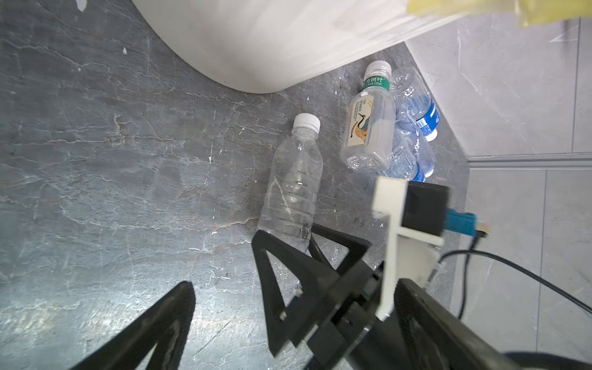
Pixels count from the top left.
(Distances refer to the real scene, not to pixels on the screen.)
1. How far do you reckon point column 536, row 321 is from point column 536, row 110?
53 cm
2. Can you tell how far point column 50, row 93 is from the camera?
14 cm
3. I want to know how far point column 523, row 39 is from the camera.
39 cm
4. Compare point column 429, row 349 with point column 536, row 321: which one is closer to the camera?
point column 429, row 349
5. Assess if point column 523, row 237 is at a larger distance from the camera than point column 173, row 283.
yep
